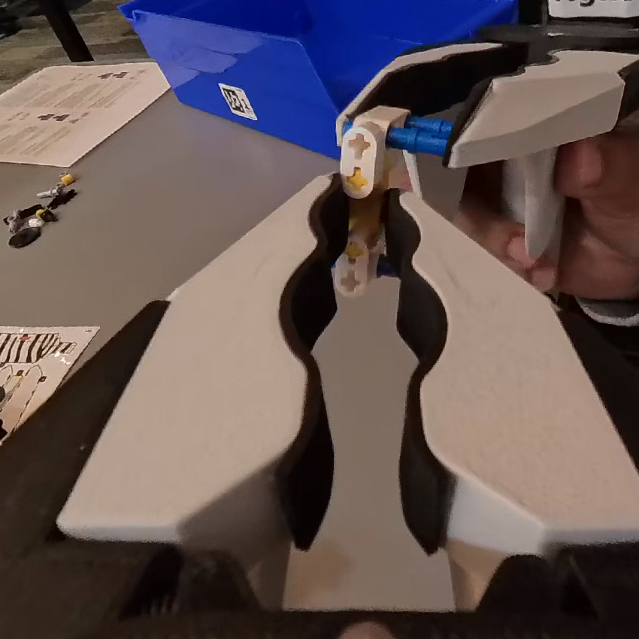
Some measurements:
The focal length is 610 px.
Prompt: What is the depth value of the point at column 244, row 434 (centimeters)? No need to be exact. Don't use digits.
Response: Eight centimetres

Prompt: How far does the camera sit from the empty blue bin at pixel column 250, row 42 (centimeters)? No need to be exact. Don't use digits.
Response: Forty-one centimetres

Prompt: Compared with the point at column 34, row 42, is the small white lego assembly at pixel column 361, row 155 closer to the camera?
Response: Yep

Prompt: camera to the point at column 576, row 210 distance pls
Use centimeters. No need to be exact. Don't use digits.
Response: Twenty-four centimetres

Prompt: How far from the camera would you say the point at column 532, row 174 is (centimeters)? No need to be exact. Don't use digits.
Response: Sixteen centimetres

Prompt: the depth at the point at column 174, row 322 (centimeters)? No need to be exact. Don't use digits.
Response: Nine centimetres

